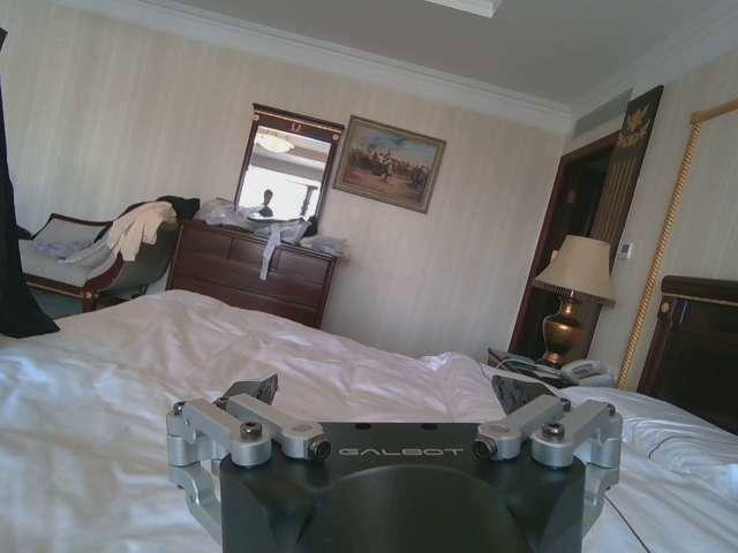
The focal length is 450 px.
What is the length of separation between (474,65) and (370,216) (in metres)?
1.394

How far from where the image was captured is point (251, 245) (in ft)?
10.747

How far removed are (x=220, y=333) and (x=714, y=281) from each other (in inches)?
72.51

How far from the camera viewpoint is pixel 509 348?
3840 millimetres

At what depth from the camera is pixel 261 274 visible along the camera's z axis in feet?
10.690

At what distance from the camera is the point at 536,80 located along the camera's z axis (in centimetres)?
337.4

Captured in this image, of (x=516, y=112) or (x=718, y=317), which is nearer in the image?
(x=718, y=317)

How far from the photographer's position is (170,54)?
3.665 metres

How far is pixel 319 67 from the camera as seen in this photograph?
3677 millimetres

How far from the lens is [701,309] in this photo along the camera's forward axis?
1.779 meters

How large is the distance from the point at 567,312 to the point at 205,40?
343.5 centimetres

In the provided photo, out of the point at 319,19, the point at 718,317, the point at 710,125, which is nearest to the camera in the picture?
the point at 718,317

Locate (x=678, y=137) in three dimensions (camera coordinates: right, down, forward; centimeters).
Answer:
(160.6, -72.7, 228.0)

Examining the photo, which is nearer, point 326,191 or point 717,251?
point 717,251

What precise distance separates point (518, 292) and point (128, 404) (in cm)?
349.6

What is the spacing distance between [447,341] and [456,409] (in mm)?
2701

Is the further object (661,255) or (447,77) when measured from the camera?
(447,77)

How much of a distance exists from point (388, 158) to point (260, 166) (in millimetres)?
1048

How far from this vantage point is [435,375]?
1.670 meters

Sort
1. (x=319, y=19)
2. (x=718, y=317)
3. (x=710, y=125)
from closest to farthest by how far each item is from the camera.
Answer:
1. (x=718, y=317)
2. (x=710, y=125)
3. (x=319, y=19)

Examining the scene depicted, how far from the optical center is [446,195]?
376.0cm

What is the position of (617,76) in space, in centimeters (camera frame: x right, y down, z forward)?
(169.6, -136.2, 298.8)

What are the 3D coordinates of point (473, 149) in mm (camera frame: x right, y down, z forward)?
(907, -1084, 3733)
